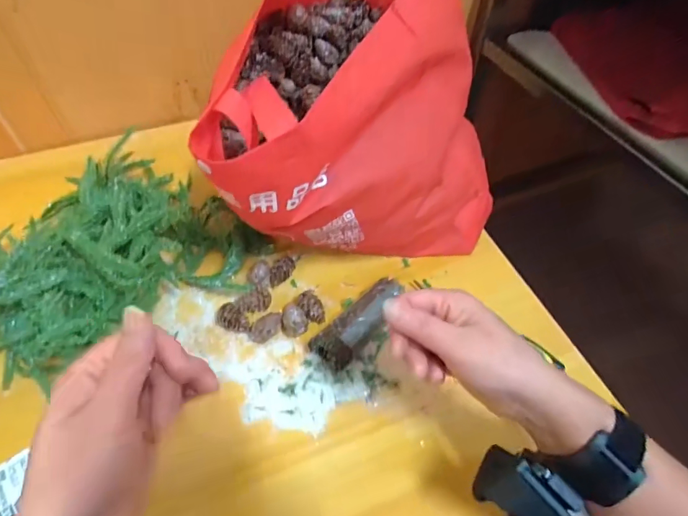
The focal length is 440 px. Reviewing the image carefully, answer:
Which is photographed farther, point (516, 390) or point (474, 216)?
point (474, 216)

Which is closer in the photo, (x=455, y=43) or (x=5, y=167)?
(x=455, y=43)

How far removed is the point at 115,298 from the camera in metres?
0.402

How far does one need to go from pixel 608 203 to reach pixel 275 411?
0.542 meters

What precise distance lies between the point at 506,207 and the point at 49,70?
73.3cm

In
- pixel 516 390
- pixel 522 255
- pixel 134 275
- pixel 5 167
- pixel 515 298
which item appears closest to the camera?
pixel 516 390

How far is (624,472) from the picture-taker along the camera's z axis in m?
0.251

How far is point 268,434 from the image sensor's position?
1.209 feet

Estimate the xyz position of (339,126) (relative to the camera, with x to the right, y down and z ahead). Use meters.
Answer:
(-0.003, -0.102, 0.339)

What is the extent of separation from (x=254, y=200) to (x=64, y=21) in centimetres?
40.3

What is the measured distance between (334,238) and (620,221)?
1.470 ft

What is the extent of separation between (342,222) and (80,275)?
0.806ft

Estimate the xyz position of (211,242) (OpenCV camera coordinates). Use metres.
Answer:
(-0.149, -0.018, 0.490)

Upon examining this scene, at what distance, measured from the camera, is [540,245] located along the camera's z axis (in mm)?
774

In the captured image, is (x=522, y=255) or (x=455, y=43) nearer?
(x=455, y=43)

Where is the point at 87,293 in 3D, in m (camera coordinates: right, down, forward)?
(-0.234, 0.032, 0.397)

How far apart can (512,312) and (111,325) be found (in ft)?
1.294

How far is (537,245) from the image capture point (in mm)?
784

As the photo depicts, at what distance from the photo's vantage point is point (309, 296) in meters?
0.430

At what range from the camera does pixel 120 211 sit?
1.437 ft

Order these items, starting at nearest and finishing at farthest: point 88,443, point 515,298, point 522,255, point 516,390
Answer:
point 88,443, point 516,390, point 515,298, point 522,255

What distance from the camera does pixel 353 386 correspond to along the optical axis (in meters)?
0.391

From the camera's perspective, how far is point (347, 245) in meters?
0.445
